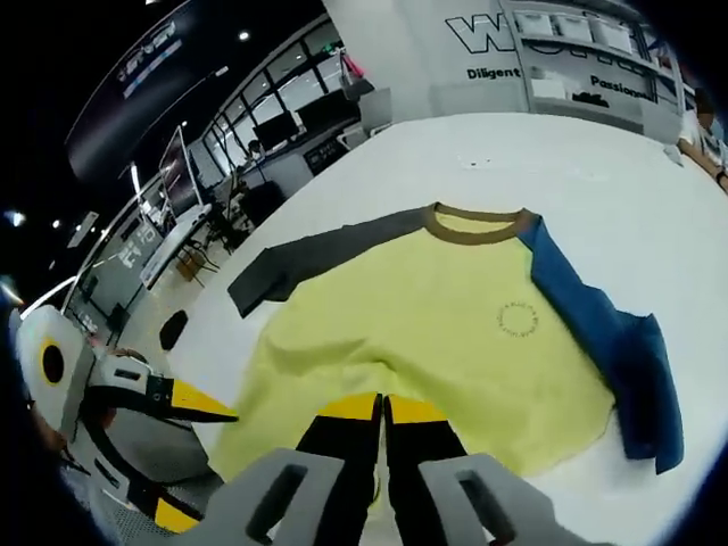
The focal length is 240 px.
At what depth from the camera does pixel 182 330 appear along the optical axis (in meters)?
0.375

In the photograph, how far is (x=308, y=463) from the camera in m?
0.051

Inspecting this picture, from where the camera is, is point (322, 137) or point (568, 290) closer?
point (568, 290)

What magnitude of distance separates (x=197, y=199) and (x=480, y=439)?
694 mm

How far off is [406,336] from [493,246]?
0.133m

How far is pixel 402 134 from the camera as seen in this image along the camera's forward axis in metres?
0.713

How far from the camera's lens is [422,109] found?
2.019 m

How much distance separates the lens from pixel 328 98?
2.530 m

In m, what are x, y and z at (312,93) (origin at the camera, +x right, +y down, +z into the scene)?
(-1.037, -3.024, 2.792)

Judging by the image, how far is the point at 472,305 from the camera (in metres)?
0.197

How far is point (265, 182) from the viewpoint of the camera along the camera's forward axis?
2.209 m

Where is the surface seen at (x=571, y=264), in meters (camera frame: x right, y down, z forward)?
(0.192, -0.020, 0.180)

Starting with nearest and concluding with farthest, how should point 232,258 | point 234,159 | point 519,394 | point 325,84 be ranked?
1. point 519,394
2. point 232,258
3. point 325,84
4. point 234,159

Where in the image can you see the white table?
(592, 171)

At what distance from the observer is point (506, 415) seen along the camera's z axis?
12.8 centimetres

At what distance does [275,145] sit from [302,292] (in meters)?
2.815

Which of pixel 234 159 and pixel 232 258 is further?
pixel 234 159

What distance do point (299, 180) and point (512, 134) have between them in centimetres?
200.8
